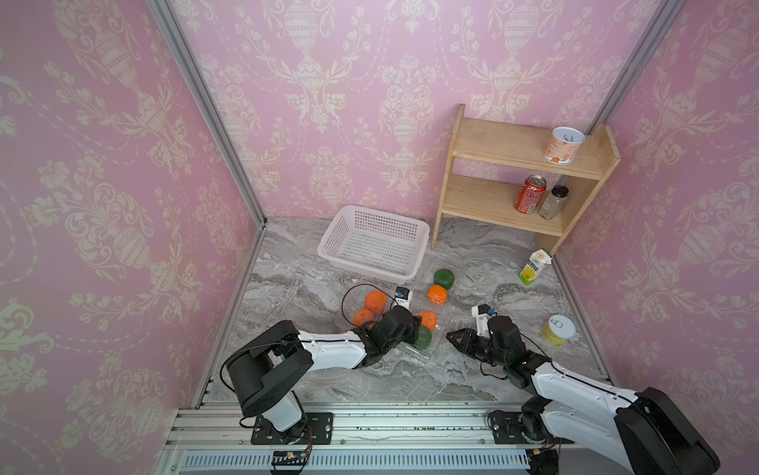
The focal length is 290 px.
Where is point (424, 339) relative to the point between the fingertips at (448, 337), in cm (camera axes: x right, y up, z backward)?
-7.4, 0.2, 2.4
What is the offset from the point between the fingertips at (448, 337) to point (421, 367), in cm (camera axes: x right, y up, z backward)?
-8.4, -8.3, 1.6
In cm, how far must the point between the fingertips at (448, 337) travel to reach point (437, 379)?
12.3
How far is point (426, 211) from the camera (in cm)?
123.7
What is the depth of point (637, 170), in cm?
80.5
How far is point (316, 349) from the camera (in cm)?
50.4
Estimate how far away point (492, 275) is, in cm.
105.4
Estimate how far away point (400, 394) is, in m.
0.811
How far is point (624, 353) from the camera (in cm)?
85.2
